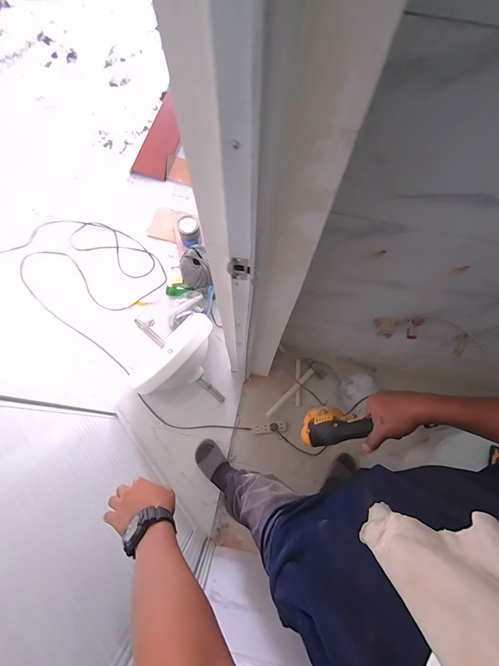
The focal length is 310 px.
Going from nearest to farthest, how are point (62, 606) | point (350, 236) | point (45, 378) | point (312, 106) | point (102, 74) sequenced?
point (312, 106)
point (62, 606)
point (350, 236)
point (45, 378)
point (102, 74)

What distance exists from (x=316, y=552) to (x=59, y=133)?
2.343m

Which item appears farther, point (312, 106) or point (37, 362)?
point (37, 362)

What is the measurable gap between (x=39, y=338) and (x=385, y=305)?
4.806 feet

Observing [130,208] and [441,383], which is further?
[130,208]

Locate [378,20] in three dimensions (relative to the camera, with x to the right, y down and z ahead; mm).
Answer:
(82, -198, 195)

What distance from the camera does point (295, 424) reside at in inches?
52.19

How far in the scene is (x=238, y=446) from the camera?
1302 mm

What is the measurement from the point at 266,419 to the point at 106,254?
3.712ft

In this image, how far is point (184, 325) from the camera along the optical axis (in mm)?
1365

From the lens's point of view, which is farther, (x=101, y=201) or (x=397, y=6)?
(x=101, y=201)

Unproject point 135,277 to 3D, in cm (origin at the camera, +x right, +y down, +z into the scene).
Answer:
(-56.2, -27.2, 152.2)

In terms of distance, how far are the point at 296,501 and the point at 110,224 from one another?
1579 millimetres

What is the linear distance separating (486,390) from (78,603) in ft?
5.271

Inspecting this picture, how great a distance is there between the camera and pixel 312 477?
1.241m

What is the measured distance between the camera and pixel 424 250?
0.659 m

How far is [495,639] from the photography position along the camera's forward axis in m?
0.146

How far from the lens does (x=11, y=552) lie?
0.446 meters

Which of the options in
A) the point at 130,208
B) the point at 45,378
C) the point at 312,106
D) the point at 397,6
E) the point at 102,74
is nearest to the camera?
the point at 397,6

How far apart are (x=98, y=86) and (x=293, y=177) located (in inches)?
88.40

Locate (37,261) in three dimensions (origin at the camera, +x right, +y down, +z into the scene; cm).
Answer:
(-107.9, -36.5, 156.5)

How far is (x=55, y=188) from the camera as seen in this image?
66.93 inches

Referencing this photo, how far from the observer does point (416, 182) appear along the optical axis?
49.8 cm
